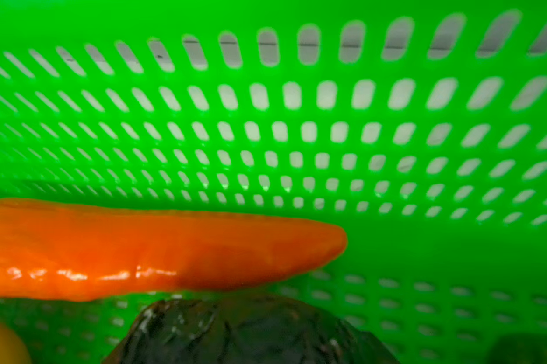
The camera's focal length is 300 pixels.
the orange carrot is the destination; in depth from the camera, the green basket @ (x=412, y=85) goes farther
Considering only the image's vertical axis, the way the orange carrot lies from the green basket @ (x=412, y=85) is down.
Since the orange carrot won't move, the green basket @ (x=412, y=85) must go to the left in the image to meet it.
